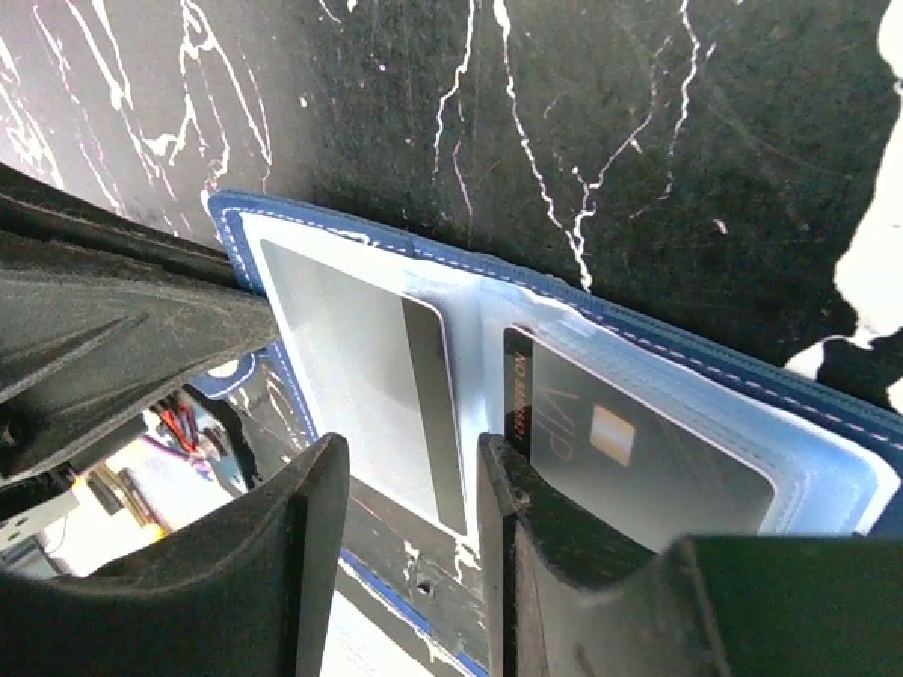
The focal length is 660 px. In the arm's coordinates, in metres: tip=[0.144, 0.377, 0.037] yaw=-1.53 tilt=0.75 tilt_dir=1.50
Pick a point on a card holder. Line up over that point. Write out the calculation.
Card holder: at (870, 475)
Where the gripper would land: (452, 408)
Error right in the picture ~ 0.077 m
Error up in the picture ~ 0.041 m (as if seen from straight overhead; perspective puts the point's pixel below the landing spot)
Picture right, in the arm's axes = (cos(yaw), sin(yaw)) = (cos(-1.53), sin(-1.53)) = (0.041, -0.999)
Picture up, in the arm's axes = (-sin(yaw), cos(yaw)) = (0.999, 0.041)
Move = error right * picture right + error up * picture up = 0.077 * (0.041, -0.999) + 0.041 * (0.999, 0.041) = (0.044, -0.075) m
Goal = tip + move = (0.144, 0.377) + (0.044, -0.075) = (0.188, 0.302) m
Length of the move = sqrt(0.044**2 + (-0.075)**2) = 0.087 m
Lined up to begin with (within 0.02 m)? 0.087 >= 0.02, so no
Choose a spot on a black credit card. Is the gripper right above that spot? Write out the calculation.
Black credit card: at (656, 482)
Where the gripper would land: (452, 408)
Error right in the picture ~ 0.050 m
Error up in the picture ~ 0.015 m (as if seen from straight overhead; perspective puts the point's pixel below the landing spot)
Picture right, in the arm's axes = (cos(yaw), sin(yaw)) = (cos(-1.53), sin(-1.53)) = (0.041, -0.999)
Picture up, in the arm's axes = (-sin(yaw), cos(yaw)) = (0.999, 0.041)
Move = error right * picture right + error up * picture up = 0.050 * (0.041, -0.999) + 0.015 * (0.999, 0.041) = (0.017, -0.049) m
Goal = tip + move = (0.144, 0.377) + (0.017, -0.049) = (0.161, 0.328) m
Length of the move = sqrt(0.017**2 + (-0.049)**2) = 0.052 m
Lined up (within 0.02 m)? 0.052 >= 0.02, so no
